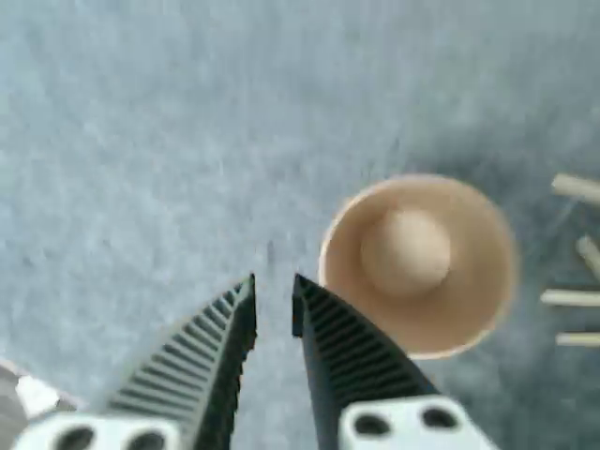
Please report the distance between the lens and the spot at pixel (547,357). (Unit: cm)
23.3 cm
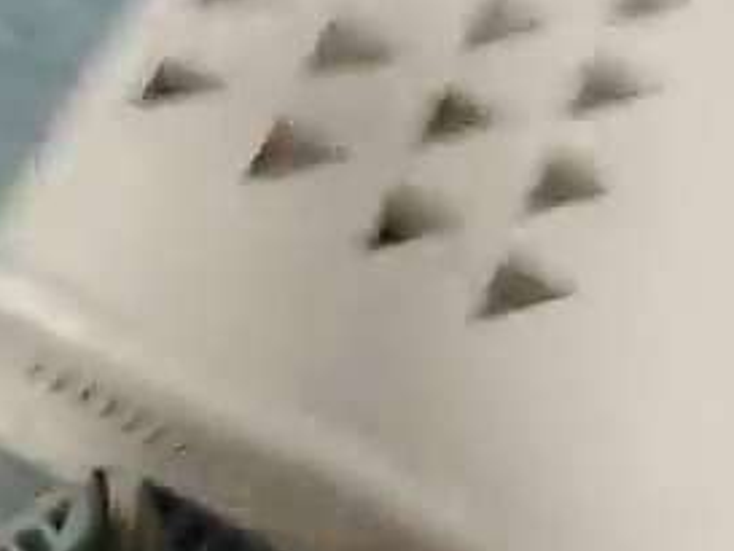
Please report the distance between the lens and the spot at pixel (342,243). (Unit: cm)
13.7 cm
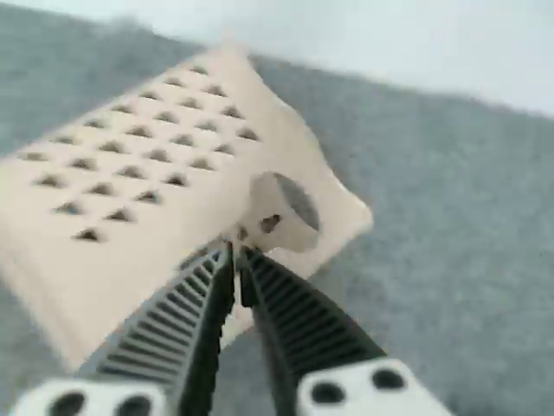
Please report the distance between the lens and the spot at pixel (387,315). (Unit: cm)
24.1 cm
